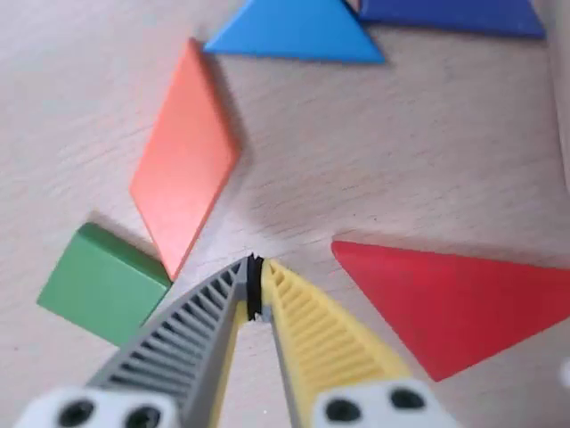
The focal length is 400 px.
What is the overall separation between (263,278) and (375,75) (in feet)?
0.21

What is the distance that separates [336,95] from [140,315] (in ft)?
0.32

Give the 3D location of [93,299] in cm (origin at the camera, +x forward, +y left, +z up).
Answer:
(13.6, 6.1, -3.0)

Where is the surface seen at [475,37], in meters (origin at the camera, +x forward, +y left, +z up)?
(0.108, -0.053, 0.046)

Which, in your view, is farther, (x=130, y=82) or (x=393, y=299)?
(x=393, y=299)

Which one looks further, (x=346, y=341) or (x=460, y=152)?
(x=460, y=152)

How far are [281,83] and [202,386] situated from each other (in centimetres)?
8.0

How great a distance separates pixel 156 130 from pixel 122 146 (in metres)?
0.02

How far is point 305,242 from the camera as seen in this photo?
0.442ft

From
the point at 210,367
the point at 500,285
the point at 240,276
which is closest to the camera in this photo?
the point at 210,367

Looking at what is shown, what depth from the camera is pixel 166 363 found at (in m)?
0.08

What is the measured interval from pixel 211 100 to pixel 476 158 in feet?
0.26

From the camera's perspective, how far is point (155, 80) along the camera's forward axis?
0.12m

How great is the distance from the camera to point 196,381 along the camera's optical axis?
7.9 cm

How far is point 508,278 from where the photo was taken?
134 millimetres

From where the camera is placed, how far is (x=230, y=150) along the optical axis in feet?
0.38

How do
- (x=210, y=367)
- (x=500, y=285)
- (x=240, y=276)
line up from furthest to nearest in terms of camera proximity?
(x=500, y=285) > (x=240, y=276) > (x=210, y=367)

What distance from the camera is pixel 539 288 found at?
0.440ft

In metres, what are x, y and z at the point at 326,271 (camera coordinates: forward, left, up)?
(0.139, -0.018, -0.022)

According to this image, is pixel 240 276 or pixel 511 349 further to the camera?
pixel 511 349

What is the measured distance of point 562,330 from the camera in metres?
0.15

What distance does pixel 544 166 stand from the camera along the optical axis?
0.12 m

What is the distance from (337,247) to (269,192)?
2.9 cm
